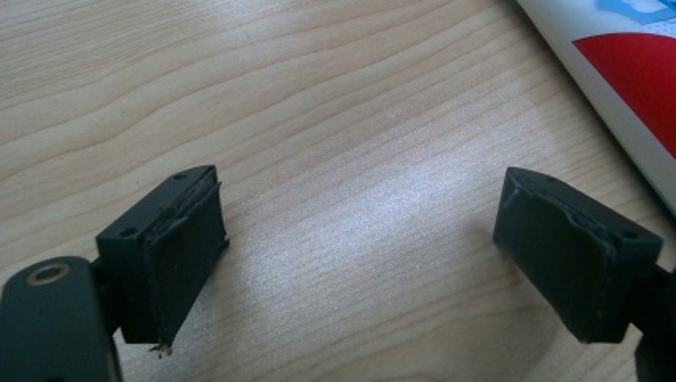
### From the camera, how far is the surface at (426, 120)?
~12.3 cm.

### Can you estimate how far the surface at (64, 118) is from the surface at (426, 120)?
~12.8 cm.

### Can you tell how far the tube located at (630, 78) is from the camera?
~10.4 cm.

### How distant is the tube located at (630, 78) from the surface at (525, 53)?
~4.2 cm.

### Calculate the distance from the surface at (399, 217) to the surface at (351, 128).
~3.6 cm.

### Measure the surface at (96, 269) to the surface at (271, 131), straight line.
~6.9 cm.

### the depth at the surface at (271, 131)?
~12.0 cm.

### Estimate the distance between the camera and the surface at (525, 53).
~13.7 cm.

